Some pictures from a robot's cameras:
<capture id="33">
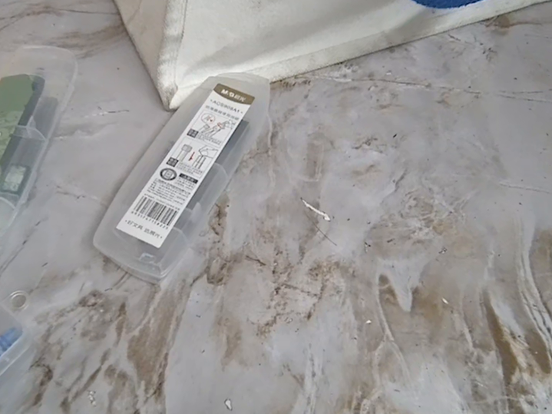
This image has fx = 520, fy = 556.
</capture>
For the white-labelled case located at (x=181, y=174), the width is 46 mm.
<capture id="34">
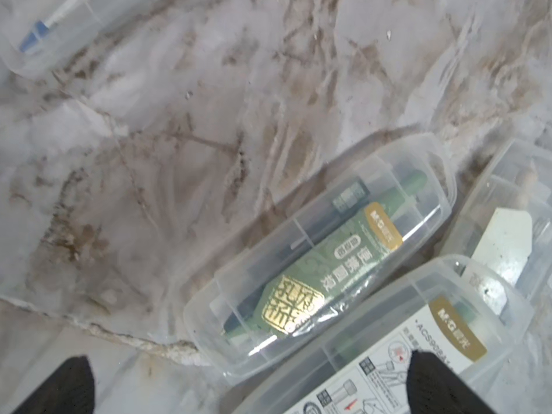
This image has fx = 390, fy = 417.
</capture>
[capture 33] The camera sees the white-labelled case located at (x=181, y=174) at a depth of 262 mm.
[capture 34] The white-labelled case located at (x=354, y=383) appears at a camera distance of 159 mm.
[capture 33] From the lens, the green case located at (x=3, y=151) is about 269 mm away.
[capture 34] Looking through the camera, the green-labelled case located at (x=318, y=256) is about 173 mm away.
